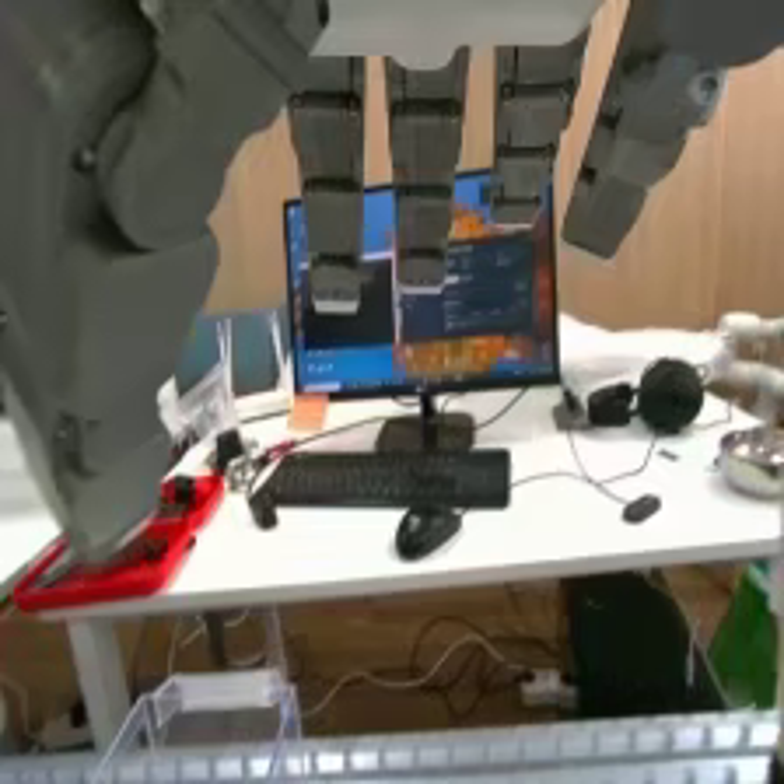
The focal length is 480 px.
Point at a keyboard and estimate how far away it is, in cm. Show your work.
Pixel: (397, 481)
Endpoints: (271, 477), (509, 477)
Size in pixels = 509 − 271 = 238 px
Real size ≈ 42.7 cm
Distance = focal length × real size ÷ size in pixels = 480 × 42.7 ÷ 238 = 86.1 cm
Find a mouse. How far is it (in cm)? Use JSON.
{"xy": [421, 530], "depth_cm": 65.6}
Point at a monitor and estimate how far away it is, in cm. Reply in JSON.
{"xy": [495, 320], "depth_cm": 93.5}
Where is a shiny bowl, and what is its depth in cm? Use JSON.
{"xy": [750, 460], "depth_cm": 68.3}
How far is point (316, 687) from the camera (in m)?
1.514
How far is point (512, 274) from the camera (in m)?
0.922
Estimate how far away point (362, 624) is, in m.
1.725
